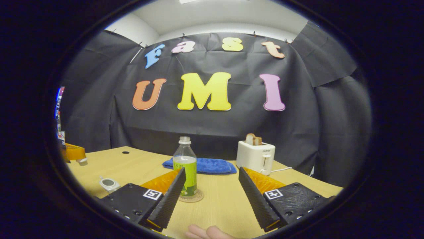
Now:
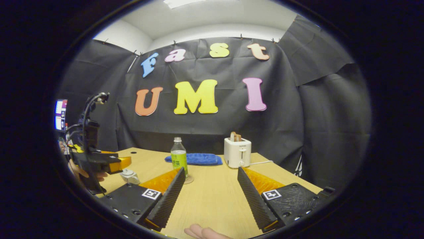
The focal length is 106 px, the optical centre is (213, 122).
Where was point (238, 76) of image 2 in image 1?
[254, 72]
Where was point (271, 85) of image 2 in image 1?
[288, 85]
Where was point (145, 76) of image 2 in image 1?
[148, 67]
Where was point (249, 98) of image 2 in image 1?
[267, 96]
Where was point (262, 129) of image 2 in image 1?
[279, 132]
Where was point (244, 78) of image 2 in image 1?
[261, 74]
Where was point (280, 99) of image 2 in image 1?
[297, 100]
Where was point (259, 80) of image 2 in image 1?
[277, 77]
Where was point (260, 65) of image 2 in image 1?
[276, 63]
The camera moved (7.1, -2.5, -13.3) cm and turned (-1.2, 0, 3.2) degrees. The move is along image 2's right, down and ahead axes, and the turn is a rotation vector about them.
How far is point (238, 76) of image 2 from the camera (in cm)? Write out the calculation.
In image 1: (254, 72)
Lens distortion: too large to triangulate
Depth by eye: about 79.1 cm
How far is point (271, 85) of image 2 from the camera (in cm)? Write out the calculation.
In image 1: (288, 85)
Lens distortion: too large to triangulate
Depth by eye: about 73.1 cm
